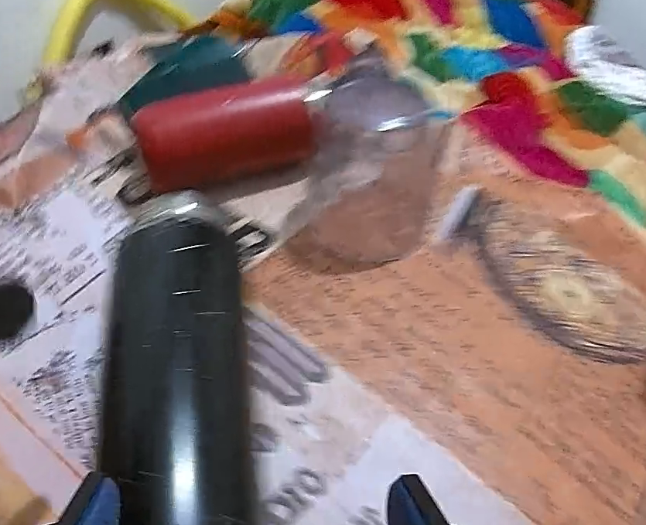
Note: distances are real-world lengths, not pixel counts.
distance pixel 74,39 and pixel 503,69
Roughly 111.9 cm
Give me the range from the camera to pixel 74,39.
Roughly 113.5 cm
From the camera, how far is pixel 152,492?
Roughly 12.5 cm
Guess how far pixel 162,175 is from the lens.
Roughly 27.3 cm
